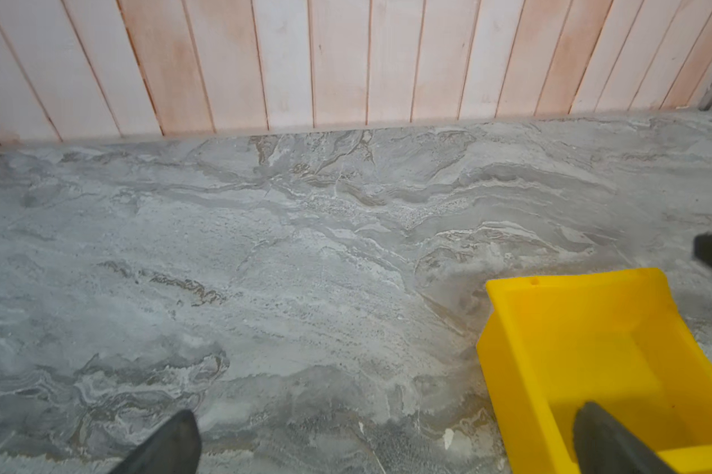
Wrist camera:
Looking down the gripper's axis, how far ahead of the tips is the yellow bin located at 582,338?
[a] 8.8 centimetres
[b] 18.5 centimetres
b
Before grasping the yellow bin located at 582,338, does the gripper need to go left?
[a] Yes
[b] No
b
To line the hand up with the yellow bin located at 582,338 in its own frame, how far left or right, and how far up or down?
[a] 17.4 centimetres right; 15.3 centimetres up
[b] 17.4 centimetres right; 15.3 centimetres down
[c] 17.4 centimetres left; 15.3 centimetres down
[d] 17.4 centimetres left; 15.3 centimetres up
b
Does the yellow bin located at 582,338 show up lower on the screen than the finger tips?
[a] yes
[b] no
b
